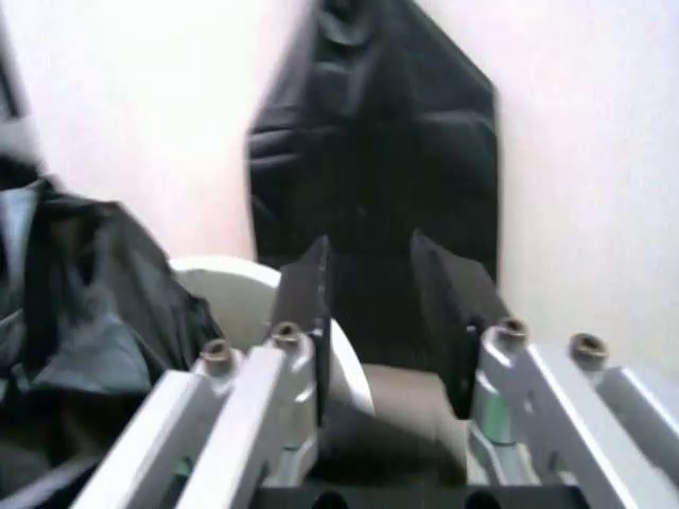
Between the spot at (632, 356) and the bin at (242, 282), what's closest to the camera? The bin at (242, 282).
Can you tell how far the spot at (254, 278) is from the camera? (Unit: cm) 26.4 cm.
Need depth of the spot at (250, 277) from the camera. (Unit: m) 0.264 m.
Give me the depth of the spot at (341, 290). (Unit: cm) 44.6 cm.
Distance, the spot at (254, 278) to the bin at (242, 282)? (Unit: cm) 1.1 cm.
